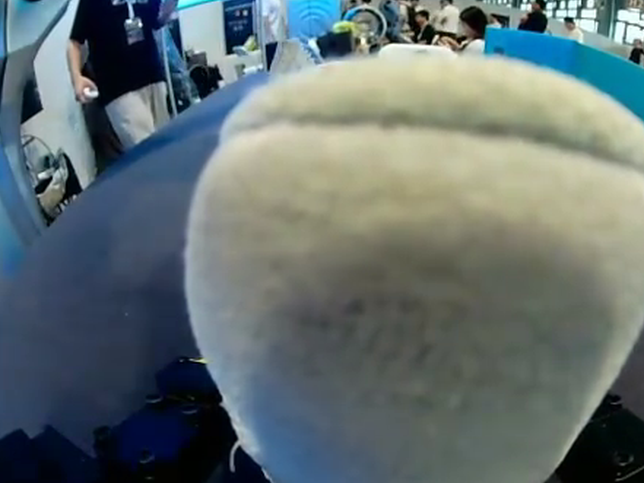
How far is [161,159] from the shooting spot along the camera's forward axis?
13.98 inches

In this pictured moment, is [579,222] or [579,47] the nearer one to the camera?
[579,222]

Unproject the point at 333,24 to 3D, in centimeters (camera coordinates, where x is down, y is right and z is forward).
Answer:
(-201.5, 0.4, 235.5)

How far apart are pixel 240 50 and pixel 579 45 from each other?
4.614 m

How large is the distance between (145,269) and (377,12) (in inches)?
129.37

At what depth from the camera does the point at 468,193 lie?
0.075ft

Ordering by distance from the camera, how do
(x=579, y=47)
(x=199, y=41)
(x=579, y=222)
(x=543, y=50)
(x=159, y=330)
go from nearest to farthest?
(x=579, y=222)
(x=159, y=330)
(x=579, y=47)
(x=543, y=50)
(x=199, y=41)

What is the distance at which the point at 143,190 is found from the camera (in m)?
0.292

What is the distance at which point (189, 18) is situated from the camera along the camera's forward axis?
3128mm

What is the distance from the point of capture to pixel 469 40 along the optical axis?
5.205 ft

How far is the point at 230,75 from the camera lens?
152.81 inches

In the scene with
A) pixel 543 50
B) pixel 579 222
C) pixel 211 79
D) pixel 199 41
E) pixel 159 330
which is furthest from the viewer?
pixel 199 41

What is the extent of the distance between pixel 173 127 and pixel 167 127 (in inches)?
0.95

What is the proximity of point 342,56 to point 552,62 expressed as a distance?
7.803 ft

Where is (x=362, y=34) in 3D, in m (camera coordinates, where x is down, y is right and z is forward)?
(-1.895, 0.281, 2.341)

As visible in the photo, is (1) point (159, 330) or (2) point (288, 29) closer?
(1) point (159, 330)

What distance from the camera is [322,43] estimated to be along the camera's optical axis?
2.259 m

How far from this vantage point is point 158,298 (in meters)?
0.171

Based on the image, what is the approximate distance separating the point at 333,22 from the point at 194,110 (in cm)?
254.5

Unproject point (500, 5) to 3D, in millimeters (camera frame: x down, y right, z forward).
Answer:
(-4343, 2932, 3611)

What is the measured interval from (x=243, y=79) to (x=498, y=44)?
0.649 meters

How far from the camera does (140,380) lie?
0.420 ft

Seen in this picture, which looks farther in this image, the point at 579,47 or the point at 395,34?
the point at 395,34
